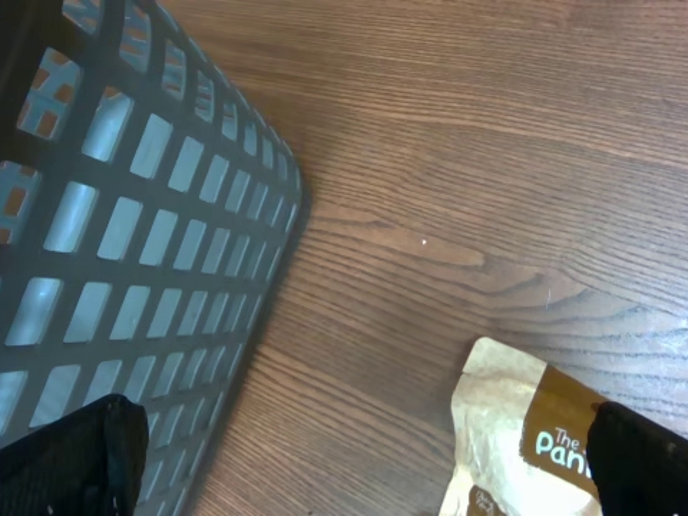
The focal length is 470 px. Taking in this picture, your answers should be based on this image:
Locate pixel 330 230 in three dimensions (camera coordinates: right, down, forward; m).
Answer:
(-0.010, -0.022, 0.367)

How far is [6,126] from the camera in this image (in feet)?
0.46

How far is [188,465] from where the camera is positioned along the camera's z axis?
12.48 inches

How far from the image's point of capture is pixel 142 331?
8.92 inches

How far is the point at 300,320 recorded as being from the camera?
365 mm

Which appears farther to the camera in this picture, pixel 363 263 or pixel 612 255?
pixel 363 263

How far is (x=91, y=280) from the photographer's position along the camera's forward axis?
18.8cm

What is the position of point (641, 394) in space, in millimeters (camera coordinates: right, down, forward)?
(180, 83, 273)

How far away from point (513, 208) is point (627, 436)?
25.5 centimetres

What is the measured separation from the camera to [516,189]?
319 millimetres

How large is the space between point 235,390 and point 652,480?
32.8 centimetres

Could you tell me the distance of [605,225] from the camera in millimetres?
294

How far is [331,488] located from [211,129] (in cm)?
26.0

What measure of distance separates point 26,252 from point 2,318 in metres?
0.02

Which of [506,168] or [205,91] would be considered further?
[506,168]

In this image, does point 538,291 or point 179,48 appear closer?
point 179,48

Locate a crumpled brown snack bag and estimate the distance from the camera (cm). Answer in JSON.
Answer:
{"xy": [525, 429], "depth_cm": 25.1}

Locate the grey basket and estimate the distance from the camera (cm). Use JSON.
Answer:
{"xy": [91, 215], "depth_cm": 17.8}

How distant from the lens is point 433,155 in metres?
0.34
